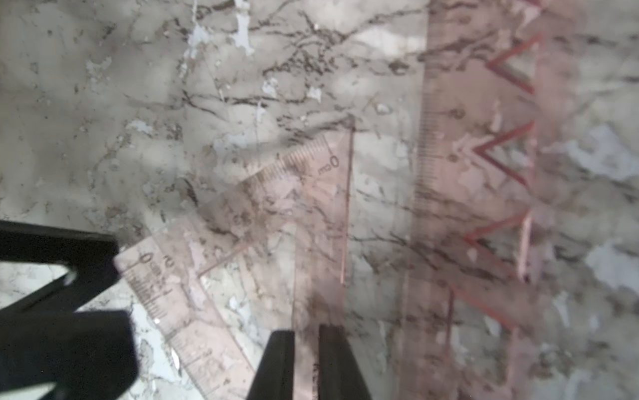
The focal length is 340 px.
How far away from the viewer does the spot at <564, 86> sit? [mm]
75
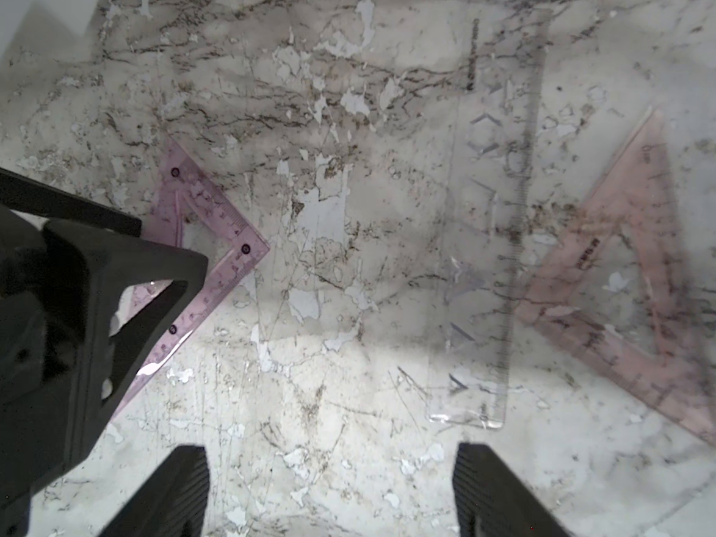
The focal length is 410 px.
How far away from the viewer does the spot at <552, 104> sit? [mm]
163
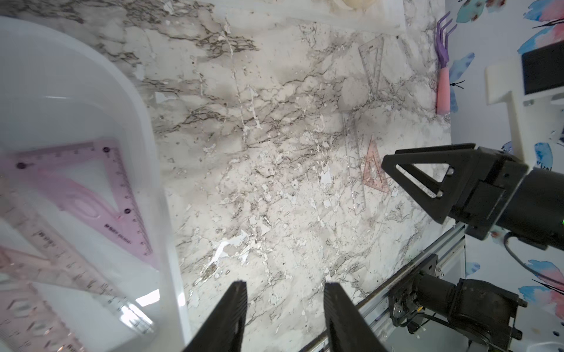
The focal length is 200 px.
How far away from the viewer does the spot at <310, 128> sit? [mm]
281
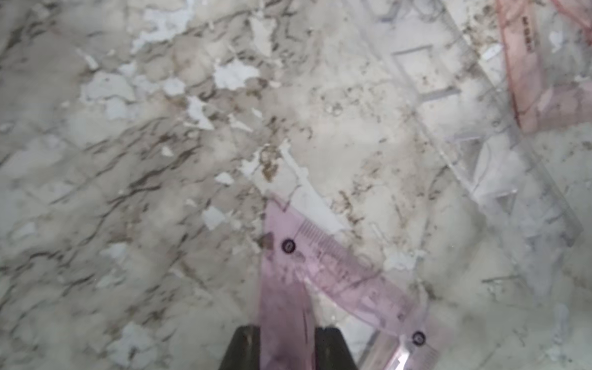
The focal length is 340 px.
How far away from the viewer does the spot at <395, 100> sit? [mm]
103
